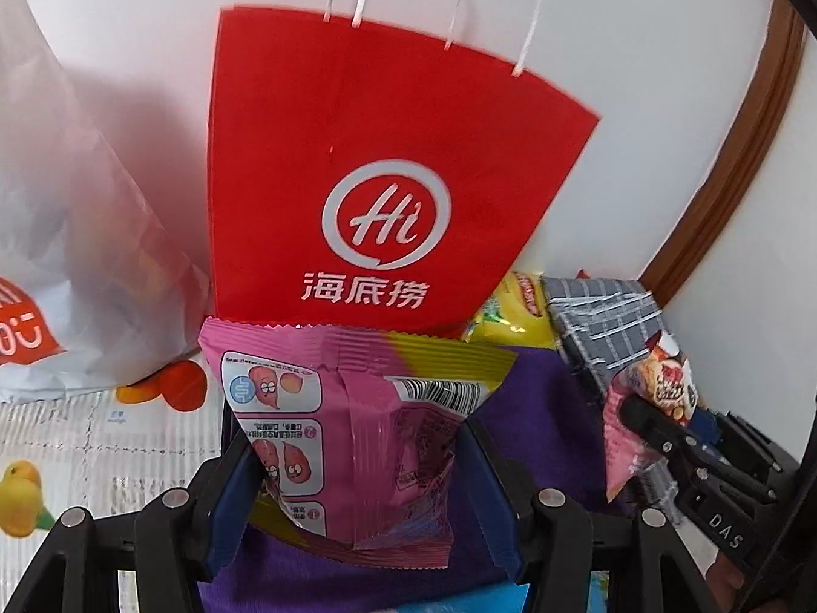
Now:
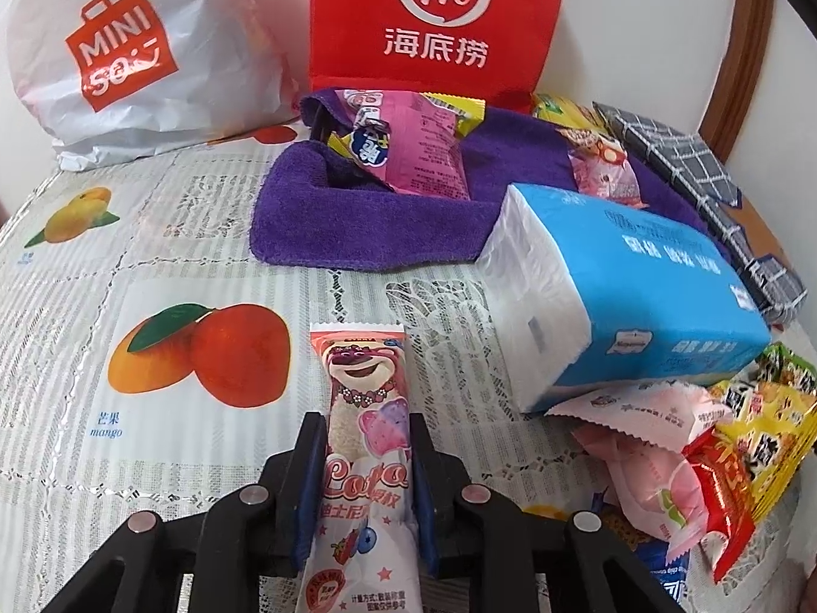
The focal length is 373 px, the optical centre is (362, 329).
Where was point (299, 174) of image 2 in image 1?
[221, 582]
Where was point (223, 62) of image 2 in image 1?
[114, 334]
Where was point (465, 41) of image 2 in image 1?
[401, 283]
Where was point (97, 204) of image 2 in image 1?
[30, 490]
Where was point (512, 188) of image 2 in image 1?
out of view
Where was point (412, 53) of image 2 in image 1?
[335, 298]
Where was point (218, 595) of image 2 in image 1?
on the gripper
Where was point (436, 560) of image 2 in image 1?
on the gripper
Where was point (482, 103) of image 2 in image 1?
hidden
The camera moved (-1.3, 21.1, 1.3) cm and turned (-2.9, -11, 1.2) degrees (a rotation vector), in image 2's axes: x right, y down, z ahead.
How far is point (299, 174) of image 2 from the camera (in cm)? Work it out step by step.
Same point in image 1: (221, 582)
Lens distortion: too large to triangulate
Estimated depth ≈ 16.9 cm
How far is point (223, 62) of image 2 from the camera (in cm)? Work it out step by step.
Same point in image 1: (114, 334)
Lens distortion: too large to triangulate
Estimated depth ≈ 22.9 cm
